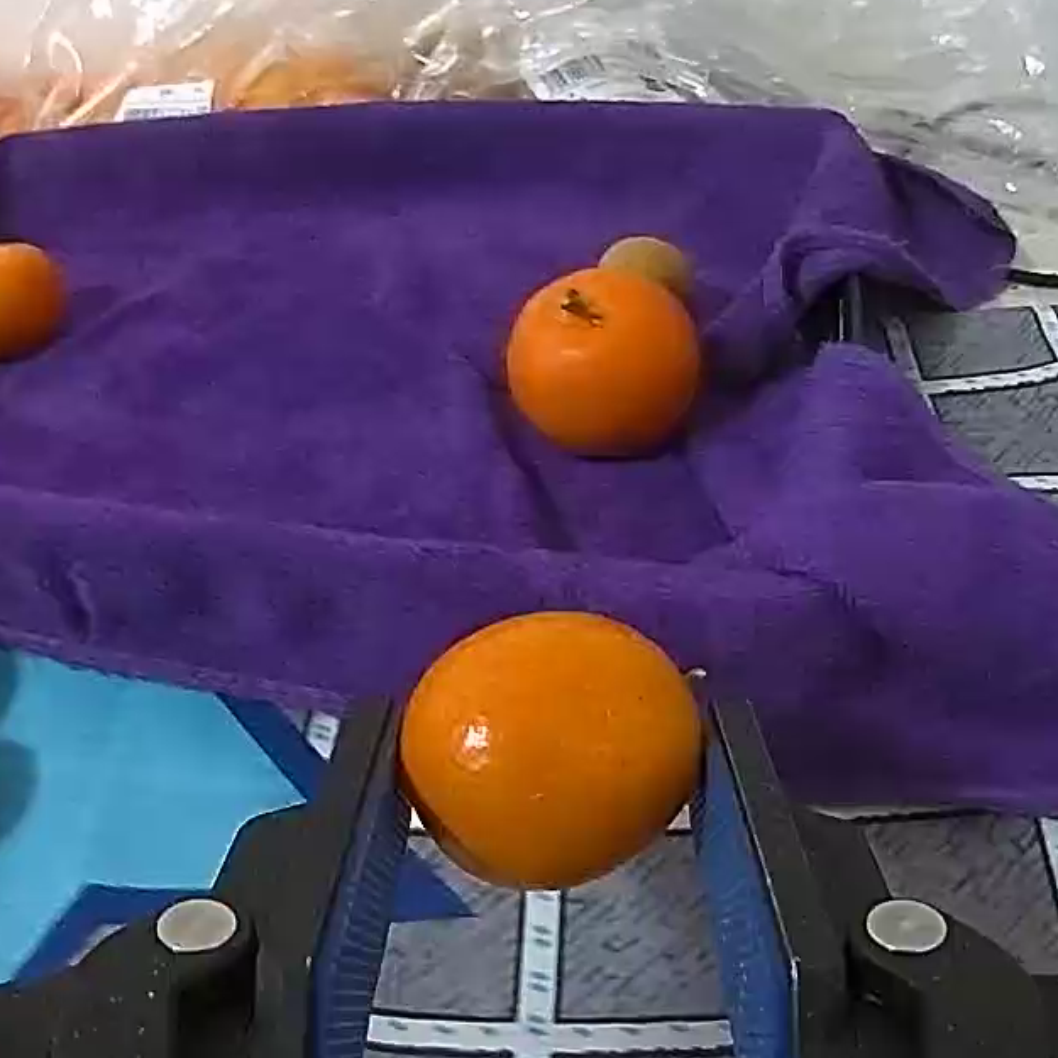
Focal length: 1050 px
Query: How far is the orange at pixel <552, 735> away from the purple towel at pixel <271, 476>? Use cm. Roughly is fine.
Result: 15 cm
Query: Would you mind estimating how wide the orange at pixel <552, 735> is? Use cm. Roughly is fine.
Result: 3 cm
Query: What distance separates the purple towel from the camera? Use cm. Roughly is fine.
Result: 24 cm
